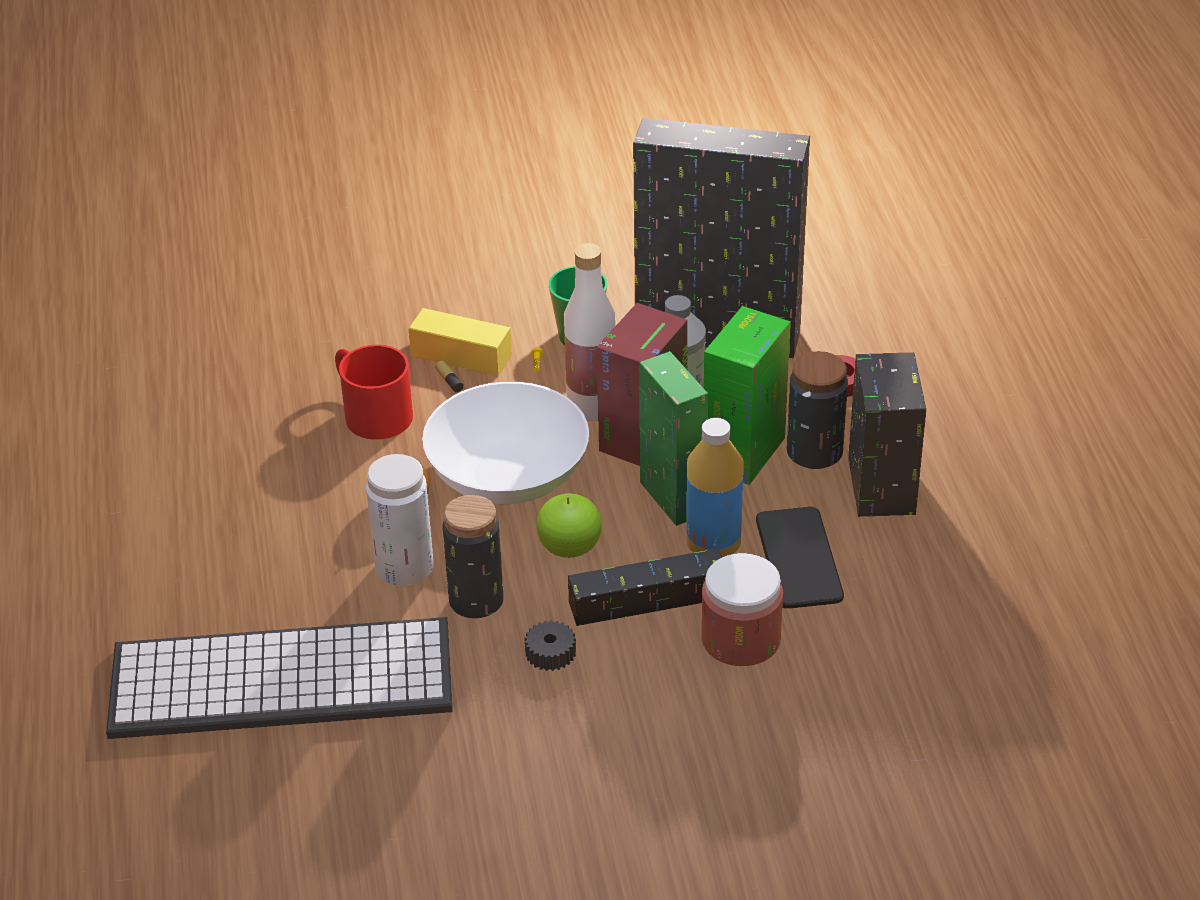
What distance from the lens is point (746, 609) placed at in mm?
2380

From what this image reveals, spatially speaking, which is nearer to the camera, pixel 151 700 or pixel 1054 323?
pixel 151 700

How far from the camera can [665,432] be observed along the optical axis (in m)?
2.539

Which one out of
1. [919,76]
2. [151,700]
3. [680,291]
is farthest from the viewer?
[919,76]

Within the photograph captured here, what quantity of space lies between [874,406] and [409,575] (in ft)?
1.782

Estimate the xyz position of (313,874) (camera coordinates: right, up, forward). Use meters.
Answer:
(-0.280, -0.415, 2.242)

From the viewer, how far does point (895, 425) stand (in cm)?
252.0

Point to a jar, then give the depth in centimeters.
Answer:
[817, 410], 260.6 centimeters

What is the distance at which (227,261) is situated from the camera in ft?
9.835

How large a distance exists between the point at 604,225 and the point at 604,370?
476 millimetres

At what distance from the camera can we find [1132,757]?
233.5 cm

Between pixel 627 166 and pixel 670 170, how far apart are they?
0.470 meters

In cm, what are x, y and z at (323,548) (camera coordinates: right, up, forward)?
(-31.2, -11.1, 258.8)

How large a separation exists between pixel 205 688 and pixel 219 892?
0.847ft

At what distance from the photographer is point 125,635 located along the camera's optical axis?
249.1 centimetres

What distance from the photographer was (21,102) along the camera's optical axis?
3294 millimetres

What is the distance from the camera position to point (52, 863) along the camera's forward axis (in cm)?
225.8

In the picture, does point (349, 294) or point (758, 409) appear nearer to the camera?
point (758, 409)
